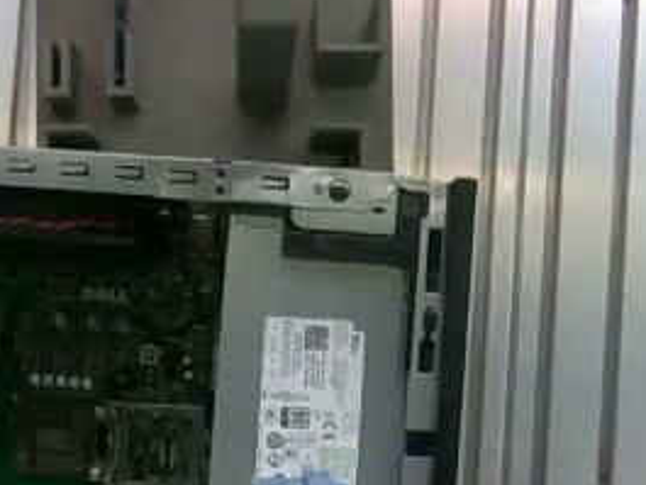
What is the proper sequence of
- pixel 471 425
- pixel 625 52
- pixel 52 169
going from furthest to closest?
pixel 625 52
pixel 471 425
pixel 52 169

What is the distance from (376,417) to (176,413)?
0.16m

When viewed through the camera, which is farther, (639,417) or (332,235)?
(639,417)

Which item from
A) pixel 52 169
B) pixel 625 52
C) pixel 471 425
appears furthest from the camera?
pixel 625 52

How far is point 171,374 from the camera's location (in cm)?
53.7

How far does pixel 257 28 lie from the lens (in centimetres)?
44.3

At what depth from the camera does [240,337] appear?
406mm

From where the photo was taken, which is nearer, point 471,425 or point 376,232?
point 376,232

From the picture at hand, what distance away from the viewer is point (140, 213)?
1.374 ft

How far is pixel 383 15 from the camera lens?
572 mm

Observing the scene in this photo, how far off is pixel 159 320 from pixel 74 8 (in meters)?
0.19

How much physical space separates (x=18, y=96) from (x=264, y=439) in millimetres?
289

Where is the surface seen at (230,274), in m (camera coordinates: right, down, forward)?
(-0.039, 0.014, 0.410)

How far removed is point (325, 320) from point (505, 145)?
0.23 m

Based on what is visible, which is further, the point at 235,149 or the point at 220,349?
the point at 235,149

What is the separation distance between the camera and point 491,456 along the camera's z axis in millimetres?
567

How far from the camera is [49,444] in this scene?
1.728ft

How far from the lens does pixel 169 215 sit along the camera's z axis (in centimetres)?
43.9

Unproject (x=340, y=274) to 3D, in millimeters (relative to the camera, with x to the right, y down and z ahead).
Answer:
(7, 14, 413)

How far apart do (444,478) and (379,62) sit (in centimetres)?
28.0

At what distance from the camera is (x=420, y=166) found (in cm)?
59.1

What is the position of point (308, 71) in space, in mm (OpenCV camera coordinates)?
(-9, -98, 584)

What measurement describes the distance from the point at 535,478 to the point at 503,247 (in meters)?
0.14
